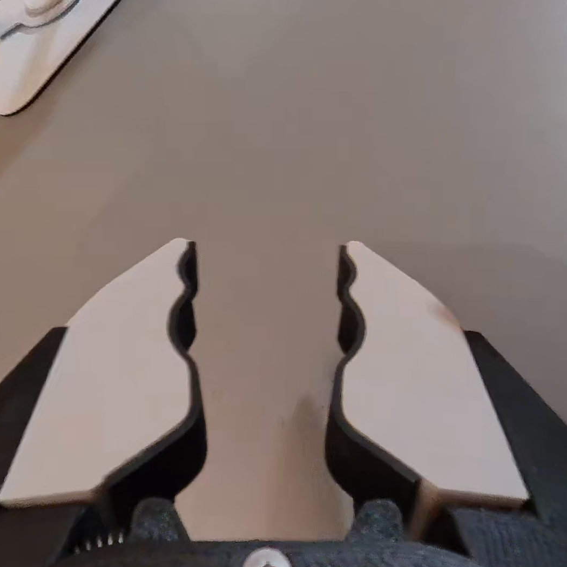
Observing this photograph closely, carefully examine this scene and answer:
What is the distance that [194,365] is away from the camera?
82 millimetres

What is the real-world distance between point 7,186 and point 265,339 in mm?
240

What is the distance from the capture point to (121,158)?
26.8 cm

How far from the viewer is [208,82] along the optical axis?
0.262m

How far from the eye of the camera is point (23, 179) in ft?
0.986

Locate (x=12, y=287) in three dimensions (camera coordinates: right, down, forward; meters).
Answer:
(-0.169, 0.002, 0.265)

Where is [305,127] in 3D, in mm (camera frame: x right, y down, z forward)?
(10, -79, 221)

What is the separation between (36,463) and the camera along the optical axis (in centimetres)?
6.5

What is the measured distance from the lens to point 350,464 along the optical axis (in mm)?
73

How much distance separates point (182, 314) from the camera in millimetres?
98

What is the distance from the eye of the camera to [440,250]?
0.174 m

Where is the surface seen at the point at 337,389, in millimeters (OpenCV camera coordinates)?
(9, 19, 78)

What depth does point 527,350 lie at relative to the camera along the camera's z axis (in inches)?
5.93
